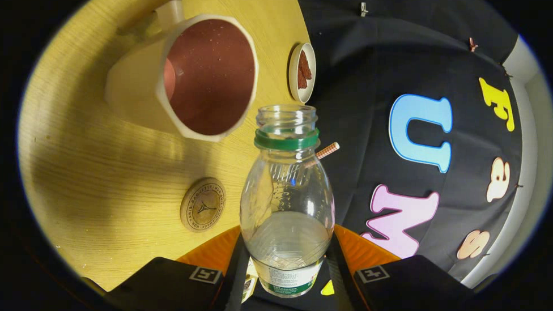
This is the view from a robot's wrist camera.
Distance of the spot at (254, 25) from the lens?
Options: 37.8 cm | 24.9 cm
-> 24.9 cm
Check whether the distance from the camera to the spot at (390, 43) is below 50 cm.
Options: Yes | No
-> No
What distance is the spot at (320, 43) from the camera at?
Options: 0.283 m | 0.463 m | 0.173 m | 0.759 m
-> 0.759 m
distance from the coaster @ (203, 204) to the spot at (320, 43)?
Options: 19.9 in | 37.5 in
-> 37.5 in
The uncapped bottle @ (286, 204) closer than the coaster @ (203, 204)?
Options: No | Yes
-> Yes
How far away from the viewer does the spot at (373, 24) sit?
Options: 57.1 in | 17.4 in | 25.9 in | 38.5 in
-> 25.9 in
